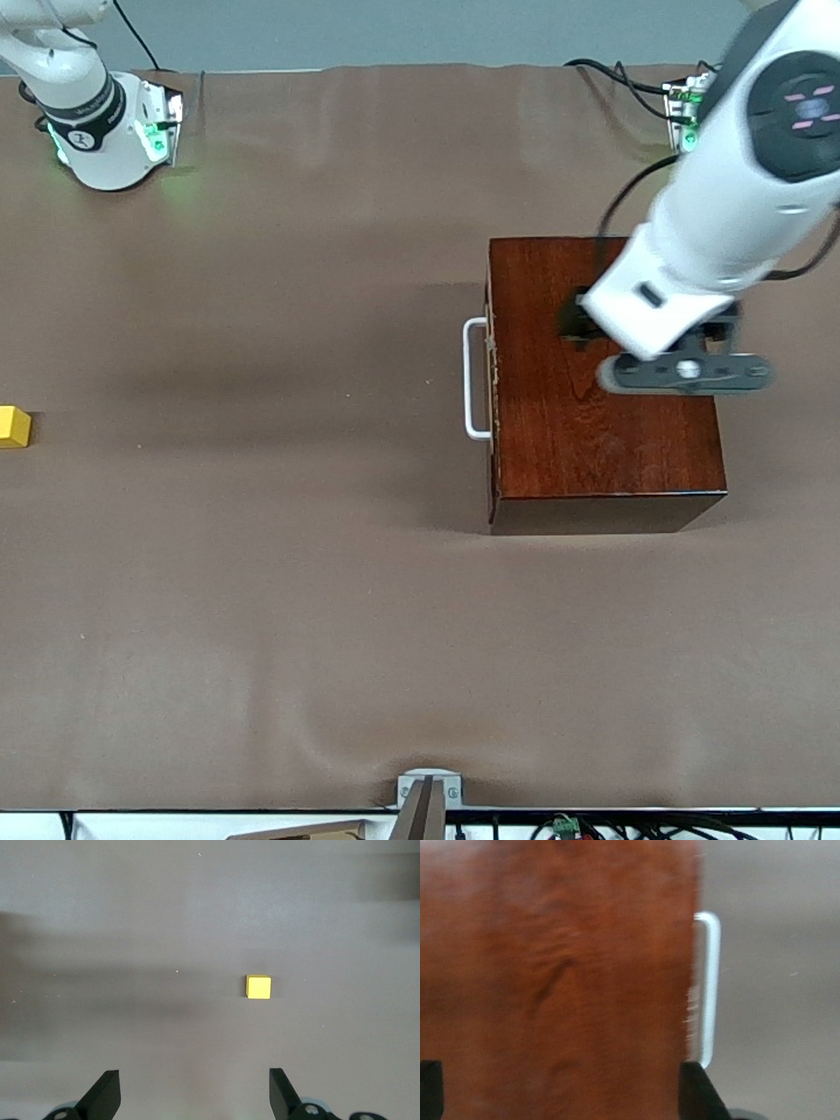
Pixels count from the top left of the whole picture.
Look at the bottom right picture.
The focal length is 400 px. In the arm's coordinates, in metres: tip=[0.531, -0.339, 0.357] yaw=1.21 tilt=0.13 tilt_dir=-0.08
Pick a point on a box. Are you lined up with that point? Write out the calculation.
Box: at (531, 976)
Spot straight below the gripper: (565, 968)
Error right in the picture ≈ -0.026 m
Error up in the picture ≈ -0.007 m
Picture right, in the arm's axes = (cos(yaw), sin(yaw)) = (cos(1.21), sin(1.21)) = (0.353, 0.936)
Picture up, in the arm's axes = (-sin(yaw), cos(yaw)) = (-0.936, 0.353)
Move = error right * picture right + error up * picture up = -0.026 * (0.353, 0.936) + (-0.007) * (-0.936, 0.353) = (-0.003, -0.027) m
New position = tip + move = (0.531, -0.339) + (-0.003, -0.027) = (0.528, -0.366) m
Distance to move = sqrt((-0.003)^2 + (-0.027)^2) = 0.027 m
Lined up (within 0.02 m)? 0.027 >= 0.02, so no
